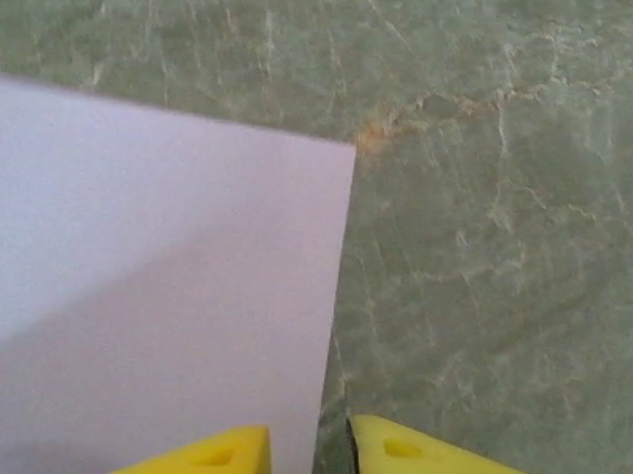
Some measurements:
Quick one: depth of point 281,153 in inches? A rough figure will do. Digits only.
7
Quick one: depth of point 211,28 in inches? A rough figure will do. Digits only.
6
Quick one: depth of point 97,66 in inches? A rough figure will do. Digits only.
5
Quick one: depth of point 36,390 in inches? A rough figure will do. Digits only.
5
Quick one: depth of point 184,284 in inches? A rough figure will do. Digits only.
6
